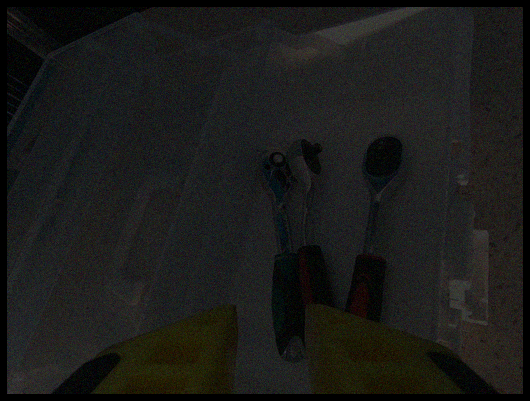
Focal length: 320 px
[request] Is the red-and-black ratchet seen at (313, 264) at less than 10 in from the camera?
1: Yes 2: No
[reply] 1
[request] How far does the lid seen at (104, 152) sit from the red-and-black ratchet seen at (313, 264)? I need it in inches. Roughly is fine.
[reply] 6 in
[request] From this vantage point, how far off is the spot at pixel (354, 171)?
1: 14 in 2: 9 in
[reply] 2
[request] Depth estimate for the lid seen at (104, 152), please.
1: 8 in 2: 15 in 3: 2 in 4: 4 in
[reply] 1
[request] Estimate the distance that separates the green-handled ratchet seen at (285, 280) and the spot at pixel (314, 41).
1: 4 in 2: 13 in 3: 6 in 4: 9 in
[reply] 3
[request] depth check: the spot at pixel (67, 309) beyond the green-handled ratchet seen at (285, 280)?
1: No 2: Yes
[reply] 2
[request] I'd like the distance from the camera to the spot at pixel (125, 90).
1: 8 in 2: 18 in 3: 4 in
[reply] 1
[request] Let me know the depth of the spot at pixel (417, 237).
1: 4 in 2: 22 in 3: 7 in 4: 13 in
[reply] 3
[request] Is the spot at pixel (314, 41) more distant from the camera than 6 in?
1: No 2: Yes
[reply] 2
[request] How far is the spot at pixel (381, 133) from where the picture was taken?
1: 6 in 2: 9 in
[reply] 2
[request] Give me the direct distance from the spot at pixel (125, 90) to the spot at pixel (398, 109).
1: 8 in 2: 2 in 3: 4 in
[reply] 1
